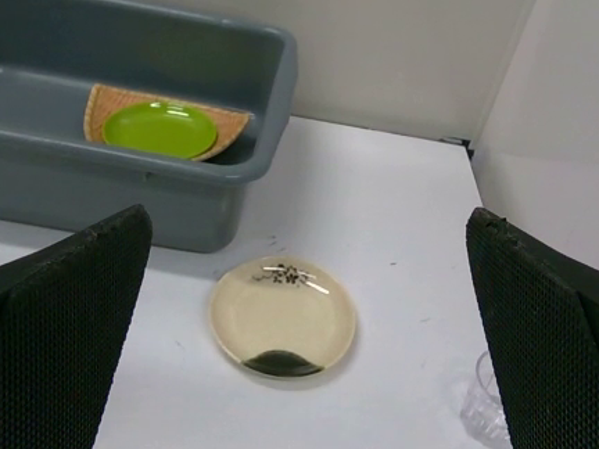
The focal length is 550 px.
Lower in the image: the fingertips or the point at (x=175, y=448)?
the point at (x=175, y=448)

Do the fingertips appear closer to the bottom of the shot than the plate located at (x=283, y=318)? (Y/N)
N

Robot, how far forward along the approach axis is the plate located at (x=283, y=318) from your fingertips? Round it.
15 centimeters

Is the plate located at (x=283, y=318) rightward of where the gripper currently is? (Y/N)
N

